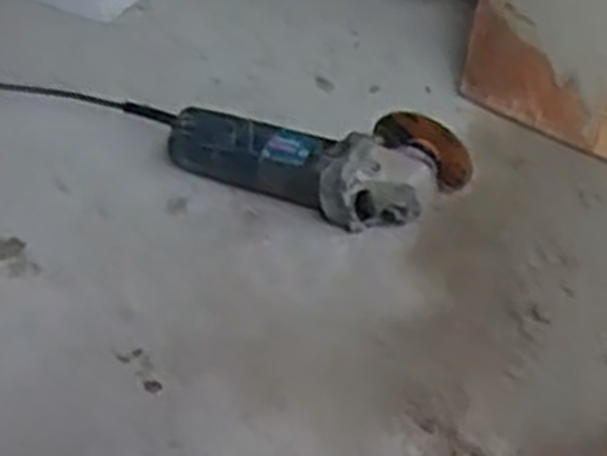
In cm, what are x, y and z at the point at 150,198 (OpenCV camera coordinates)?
(-13.8, -2.7, 103.5)

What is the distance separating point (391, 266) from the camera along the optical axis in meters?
0.955

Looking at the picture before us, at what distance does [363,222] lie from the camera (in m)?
0.980

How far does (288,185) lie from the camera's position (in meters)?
1.001

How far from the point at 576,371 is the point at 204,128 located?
40.9 cm

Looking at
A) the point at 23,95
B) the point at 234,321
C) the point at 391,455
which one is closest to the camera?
the point at 391,455

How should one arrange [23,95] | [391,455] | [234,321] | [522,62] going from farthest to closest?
[23,95]
[522,62]
[234,321]
[391,455]

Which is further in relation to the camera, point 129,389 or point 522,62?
point 522,62

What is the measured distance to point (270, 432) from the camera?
0.823 meters

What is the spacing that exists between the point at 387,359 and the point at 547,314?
5.32 inches

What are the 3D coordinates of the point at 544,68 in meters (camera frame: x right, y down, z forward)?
(0.227, -0.150, 1.045)

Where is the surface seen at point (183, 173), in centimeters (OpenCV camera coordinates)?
(-11.0, -5.1, 105.4)

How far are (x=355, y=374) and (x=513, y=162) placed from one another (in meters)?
0.278

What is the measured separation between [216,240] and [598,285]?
0.329 meters

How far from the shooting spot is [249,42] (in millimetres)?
1232

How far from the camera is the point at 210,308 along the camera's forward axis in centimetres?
93.0

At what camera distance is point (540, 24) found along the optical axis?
1.035 meters

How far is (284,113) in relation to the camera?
113.0cm

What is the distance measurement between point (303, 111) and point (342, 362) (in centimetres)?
33.1

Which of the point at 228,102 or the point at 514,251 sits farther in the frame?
the point at 228,102

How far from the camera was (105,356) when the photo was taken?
35.17 inches

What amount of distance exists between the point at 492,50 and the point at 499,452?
1.385 ft

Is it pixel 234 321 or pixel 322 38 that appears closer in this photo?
pixel 234 321
